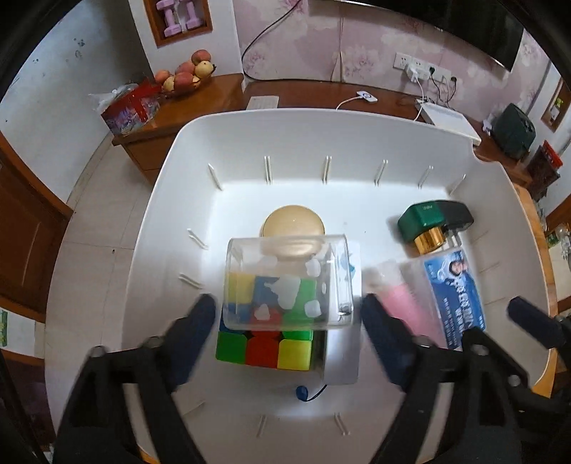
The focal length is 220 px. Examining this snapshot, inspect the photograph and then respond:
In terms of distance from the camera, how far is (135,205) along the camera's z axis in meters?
1.050

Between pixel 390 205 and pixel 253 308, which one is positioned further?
pixel 390 205

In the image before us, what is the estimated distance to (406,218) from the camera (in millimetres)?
179

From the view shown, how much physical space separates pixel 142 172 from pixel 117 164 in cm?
79.5

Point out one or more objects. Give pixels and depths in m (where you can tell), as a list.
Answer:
- tan round lid [293,222]: 0.189 m
- green-capped bottle [422,222]: 0.164 m
- blue-labelled floss box [455,292]: 0.137 m
- colour cube [264,348]: 0.111 m
- clear plastic box [289,281]

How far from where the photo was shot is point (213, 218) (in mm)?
210

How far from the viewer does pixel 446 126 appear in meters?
0.671

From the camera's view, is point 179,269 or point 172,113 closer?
point 179,269

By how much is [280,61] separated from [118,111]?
75.1 cm

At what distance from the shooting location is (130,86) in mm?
484

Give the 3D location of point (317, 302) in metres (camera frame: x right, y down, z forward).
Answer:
(0.018, 0.036, 0.121)

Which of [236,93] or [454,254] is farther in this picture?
[236,93]

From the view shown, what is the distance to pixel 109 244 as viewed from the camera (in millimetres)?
953

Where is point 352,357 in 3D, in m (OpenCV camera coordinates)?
(0.037, 0.066, 0.106)

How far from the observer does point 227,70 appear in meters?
0.743

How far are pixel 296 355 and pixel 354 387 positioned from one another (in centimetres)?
8.2

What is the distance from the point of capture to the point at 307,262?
131 millimetres

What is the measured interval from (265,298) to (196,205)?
4.36 inches
